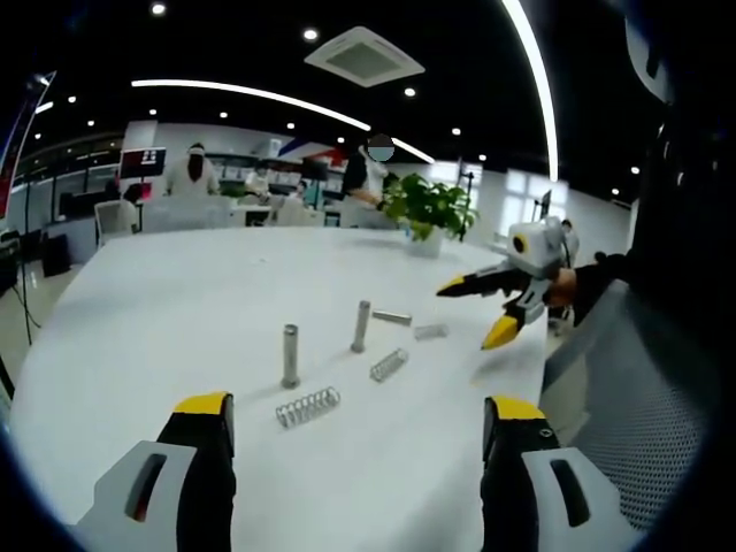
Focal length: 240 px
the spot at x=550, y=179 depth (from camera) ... 349.9 cm
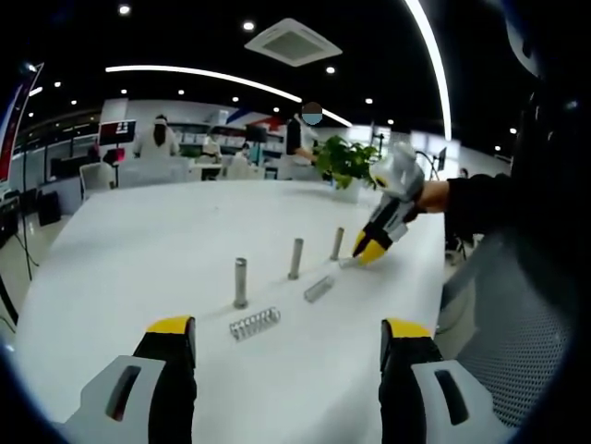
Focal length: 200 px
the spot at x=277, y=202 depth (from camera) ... 73.8 cm
